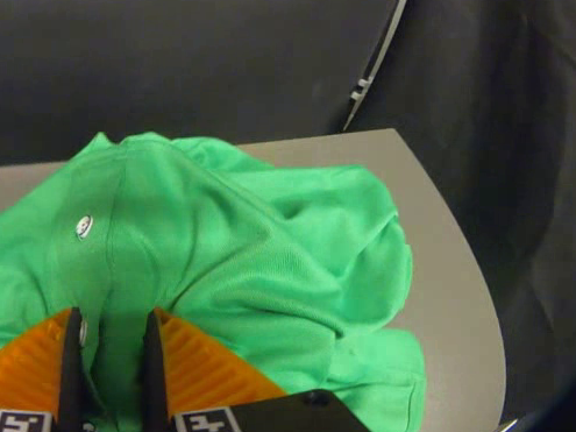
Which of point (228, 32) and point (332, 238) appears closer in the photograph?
point (332, 238)

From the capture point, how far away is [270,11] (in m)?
0.536

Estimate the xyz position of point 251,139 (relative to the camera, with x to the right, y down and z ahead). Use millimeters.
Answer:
(-73, -182, 787)

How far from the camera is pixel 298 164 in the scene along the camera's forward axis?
0.265m

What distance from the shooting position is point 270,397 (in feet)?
0.300

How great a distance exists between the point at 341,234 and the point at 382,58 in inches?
28.41

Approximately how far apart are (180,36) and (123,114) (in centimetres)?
18.6

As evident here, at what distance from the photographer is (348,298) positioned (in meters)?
0.175

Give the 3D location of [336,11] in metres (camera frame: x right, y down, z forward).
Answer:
(0.125, -0.395, 0.594)

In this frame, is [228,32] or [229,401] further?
[228,32]

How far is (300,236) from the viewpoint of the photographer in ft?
0.580

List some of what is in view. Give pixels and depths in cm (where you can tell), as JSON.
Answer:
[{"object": "black cloth wall", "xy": [61, 36], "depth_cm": 40.2}, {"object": "green shirt", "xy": [224, 246], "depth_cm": 16.1}, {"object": "grey counter", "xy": [450, 292]}]

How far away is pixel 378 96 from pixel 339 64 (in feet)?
0.505

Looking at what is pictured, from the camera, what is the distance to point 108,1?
39.5cm

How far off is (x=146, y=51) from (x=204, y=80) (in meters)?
0.125

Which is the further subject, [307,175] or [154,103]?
[154,103]

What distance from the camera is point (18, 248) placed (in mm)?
144

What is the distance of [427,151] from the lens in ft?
2.607
